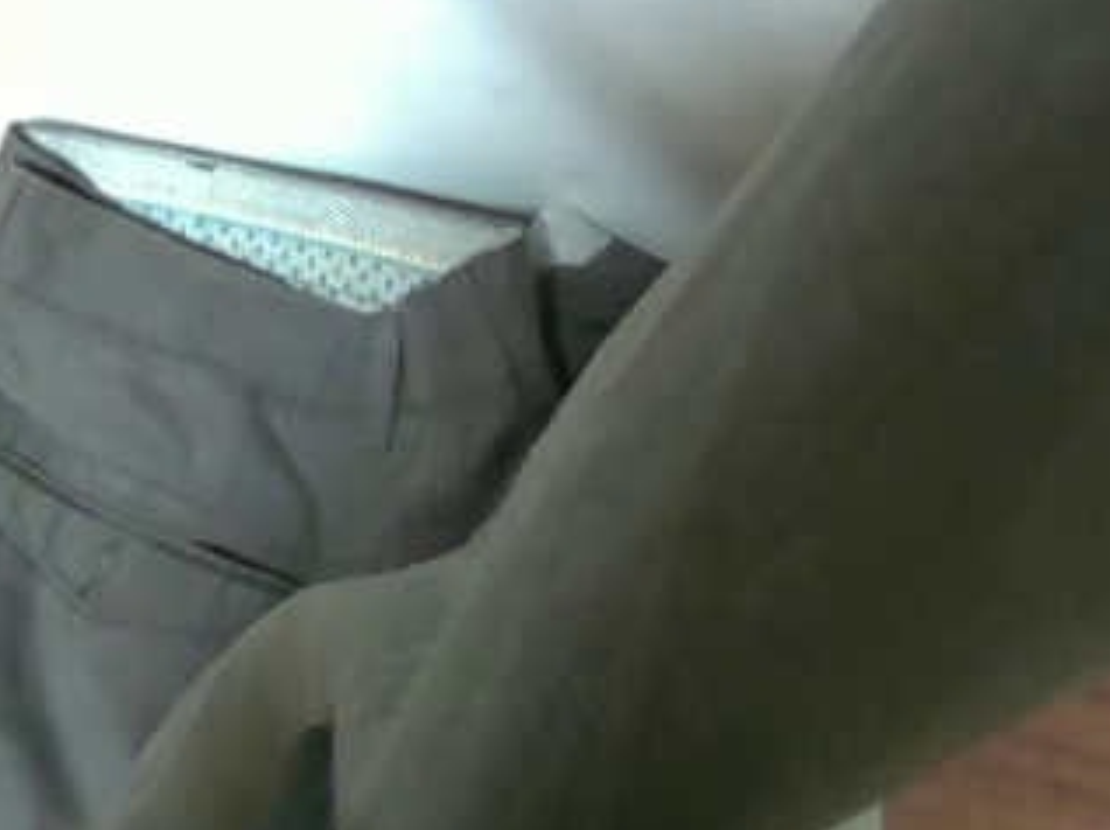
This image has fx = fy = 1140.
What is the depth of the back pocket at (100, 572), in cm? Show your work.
True size ~ 3.5 cm
Edge pixels: (82, 614), (130, 509)
Size in pixels = sqrt((130 - 82)**2 + (614 - 509)**2) = 115 px
Distance = focal length * true size / size in pixels = 1140 * 3.5 / 115 = 34.7 cm
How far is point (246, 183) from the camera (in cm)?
38.7
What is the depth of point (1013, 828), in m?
0.318
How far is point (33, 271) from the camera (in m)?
0.378
